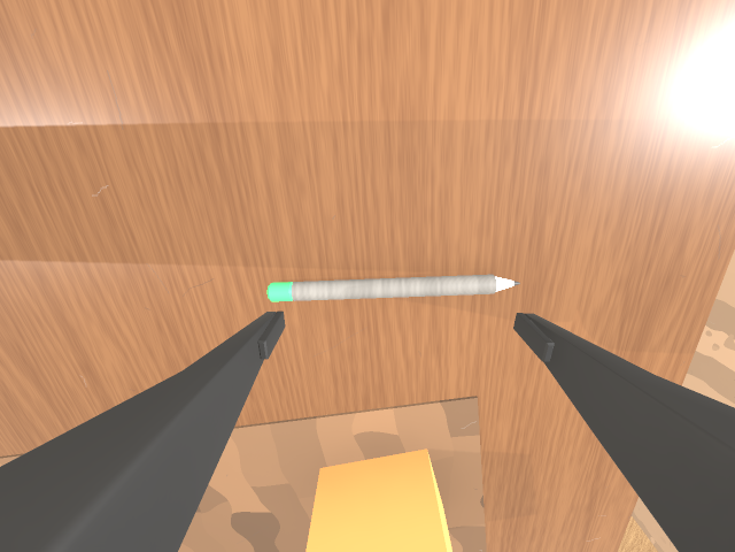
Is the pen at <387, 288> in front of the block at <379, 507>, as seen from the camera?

Yes.

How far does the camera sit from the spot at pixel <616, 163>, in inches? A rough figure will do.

4 inches.

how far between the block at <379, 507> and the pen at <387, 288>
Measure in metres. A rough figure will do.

0.11 metres.

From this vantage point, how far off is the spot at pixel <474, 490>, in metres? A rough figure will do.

0.17 metres.

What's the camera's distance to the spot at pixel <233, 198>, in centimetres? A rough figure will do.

11 centimetres.

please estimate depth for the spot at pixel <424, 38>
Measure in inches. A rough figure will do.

4 inches.

